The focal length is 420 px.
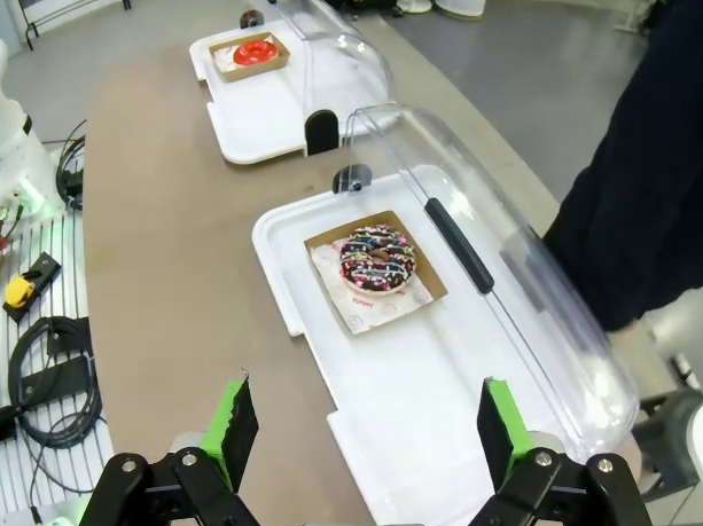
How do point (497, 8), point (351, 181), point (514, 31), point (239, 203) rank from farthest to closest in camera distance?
1. point (497, 8)
2. point (514, 31)
3. point (239, 203)
4. point (351, 181)

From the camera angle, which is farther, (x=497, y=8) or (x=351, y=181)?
(x=497, y=8)

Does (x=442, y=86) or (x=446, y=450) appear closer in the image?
(x=446, y=450)

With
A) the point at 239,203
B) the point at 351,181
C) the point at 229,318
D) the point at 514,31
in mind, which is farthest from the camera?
the point at 514,31

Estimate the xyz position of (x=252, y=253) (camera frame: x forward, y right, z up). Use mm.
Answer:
(543, -132, 13)

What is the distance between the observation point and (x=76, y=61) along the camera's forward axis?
234.2cm

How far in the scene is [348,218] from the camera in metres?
0.564

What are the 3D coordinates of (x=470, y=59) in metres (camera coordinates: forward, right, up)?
(2.430, 0.778, 1.349)

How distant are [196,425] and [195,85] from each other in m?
0.648

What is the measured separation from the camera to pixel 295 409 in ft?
1.440

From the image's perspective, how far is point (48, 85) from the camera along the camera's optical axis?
218.2cm

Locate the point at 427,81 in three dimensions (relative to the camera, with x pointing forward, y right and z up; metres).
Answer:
(2.190, 0.428, 1.037)

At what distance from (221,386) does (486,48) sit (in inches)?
113.53

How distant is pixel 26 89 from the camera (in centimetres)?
218.2

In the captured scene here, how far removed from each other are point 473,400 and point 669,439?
3.199 ft

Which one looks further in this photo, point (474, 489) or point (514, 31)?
point (514, 31)

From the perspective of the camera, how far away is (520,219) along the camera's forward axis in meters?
0.374

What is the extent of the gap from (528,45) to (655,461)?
287.5 centimetres

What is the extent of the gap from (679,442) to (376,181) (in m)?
1.156

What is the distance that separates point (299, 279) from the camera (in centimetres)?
51.3

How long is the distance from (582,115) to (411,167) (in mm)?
2443

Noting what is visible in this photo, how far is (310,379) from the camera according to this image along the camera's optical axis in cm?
45.9

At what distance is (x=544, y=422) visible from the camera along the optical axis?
0.432 meters
